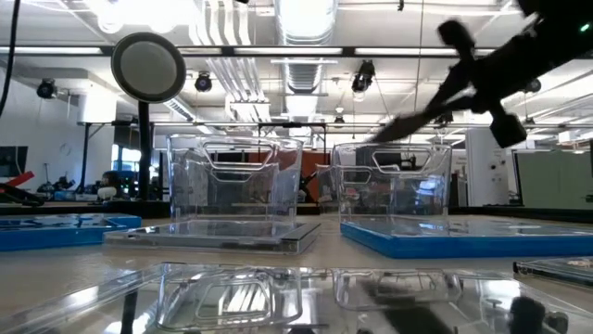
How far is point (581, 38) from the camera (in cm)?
32.1
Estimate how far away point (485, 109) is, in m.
0.401
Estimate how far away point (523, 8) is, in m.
0.346
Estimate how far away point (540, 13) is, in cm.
34.2
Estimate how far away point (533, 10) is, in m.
0.352
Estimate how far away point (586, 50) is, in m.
0.332
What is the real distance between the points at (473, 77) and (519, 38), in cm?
6.7
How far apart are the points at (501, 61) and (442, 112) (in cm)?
9.2
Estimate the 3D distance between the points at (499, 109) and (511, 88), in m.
0.029
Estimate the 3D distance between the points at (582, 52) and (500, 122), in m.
0.104
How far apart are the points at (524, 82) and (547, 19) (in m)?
0.070
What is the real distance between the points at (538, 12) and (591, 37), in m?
0.058
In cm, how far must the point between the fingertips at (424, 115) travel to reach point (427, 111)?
1.2
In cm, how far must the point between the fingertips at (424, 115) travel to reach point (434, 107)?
2.3
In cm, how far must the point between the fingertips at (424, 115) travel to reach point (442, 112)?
3.4
